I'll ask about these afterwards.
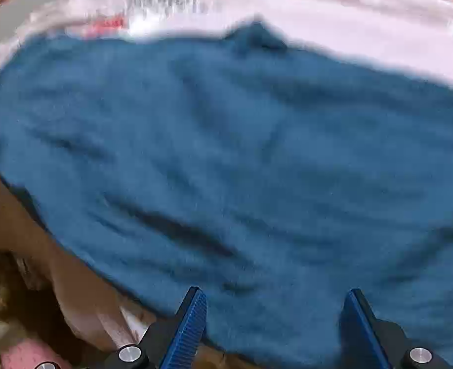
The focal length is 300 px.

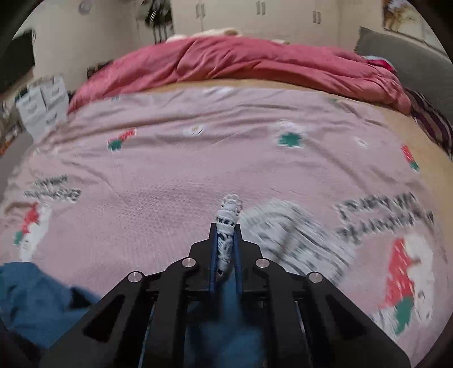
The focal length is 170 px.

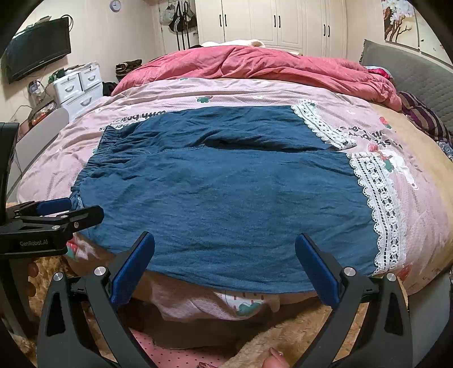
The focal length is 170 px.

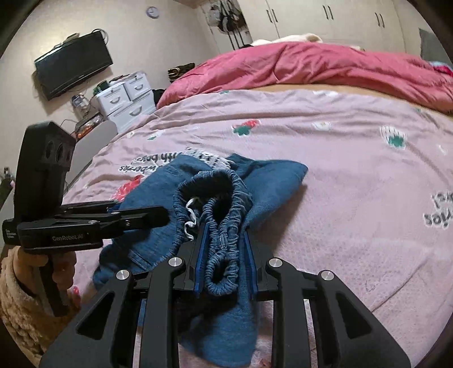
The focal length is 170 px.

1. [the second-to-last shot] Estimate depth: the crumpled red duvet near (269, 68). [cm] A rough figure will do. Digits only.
70
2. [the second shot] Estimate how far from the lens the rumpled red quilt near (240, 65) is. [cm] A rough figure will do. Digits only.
51
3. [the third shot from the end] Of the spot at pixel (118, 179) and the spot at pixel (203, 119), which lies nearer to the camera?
spot at pixel (118, 179)
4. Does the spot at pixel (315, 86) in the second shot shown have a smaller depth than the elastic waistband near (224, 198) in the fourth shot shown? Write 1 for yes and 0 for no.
0
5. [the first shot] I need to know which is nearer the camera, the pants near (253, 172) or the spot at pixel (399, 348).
spot at pixel (399, 348)
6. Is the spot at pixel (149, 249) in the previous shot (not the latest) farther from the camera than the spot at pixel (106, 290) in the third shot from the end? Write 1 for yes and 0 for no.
0
